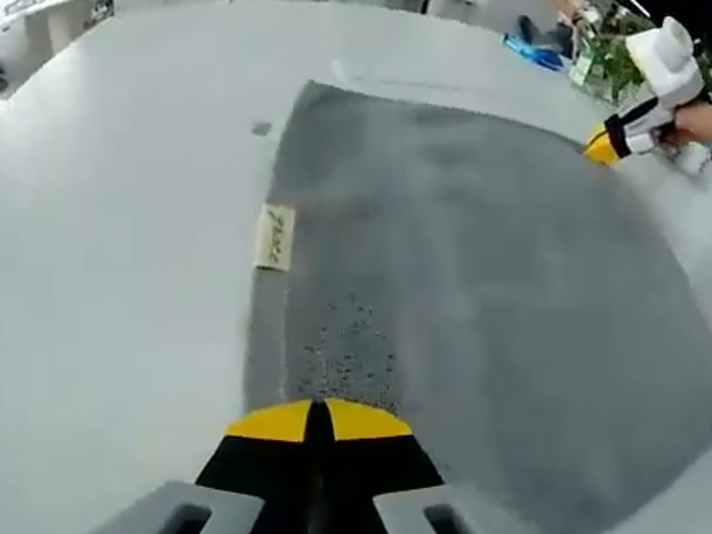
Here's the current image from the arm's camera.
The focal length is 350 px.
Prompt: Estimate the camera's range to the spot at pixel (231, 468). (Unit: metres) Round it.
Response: 0.07 m

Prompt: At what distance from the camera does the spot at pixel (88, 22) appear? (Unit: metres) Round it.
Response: 2.30 m

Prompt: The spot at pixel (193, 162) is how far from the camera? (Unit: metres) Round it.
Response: 0.21 m

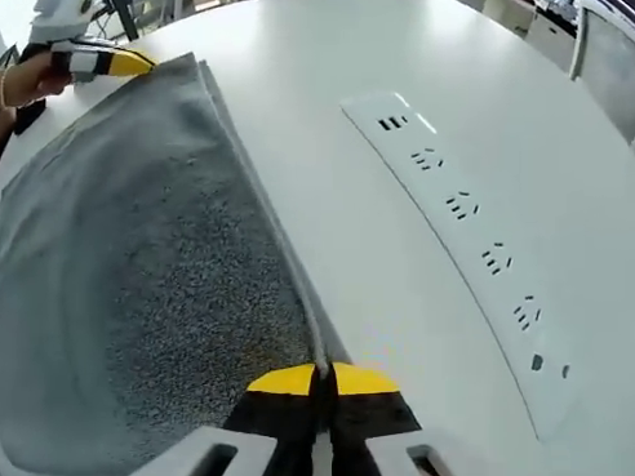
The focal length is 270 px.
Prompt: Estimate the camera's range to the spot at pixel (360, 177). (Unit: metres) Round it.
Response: 0.17 m

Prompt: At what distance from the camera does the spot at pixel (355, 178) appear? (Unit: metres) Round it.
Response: 0.17 m

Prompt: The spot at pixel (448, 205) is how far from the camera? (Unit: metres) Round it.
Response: 0.16 m

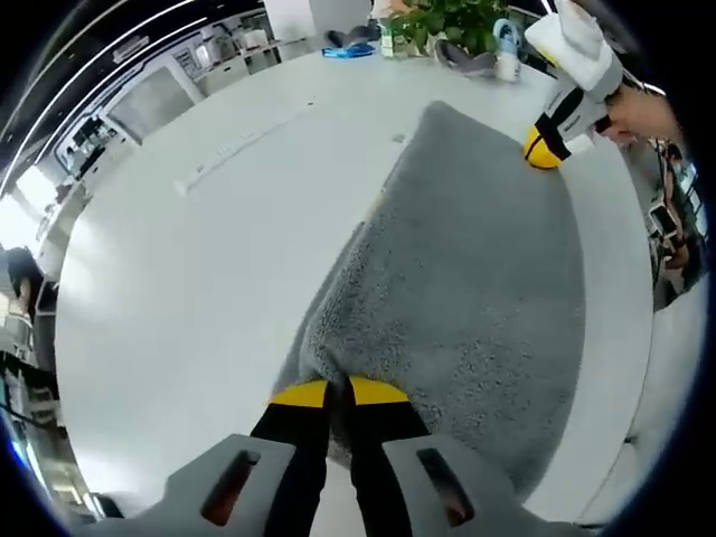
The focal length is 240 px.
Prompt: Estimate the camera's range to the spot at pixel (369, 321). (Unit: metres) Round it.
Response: 0.12 m

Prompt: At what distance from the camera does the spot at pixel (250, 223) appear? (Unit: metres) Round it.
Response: 0.19 m

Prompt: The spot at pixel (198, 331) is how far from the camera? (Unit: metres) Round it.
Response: 0.15 m

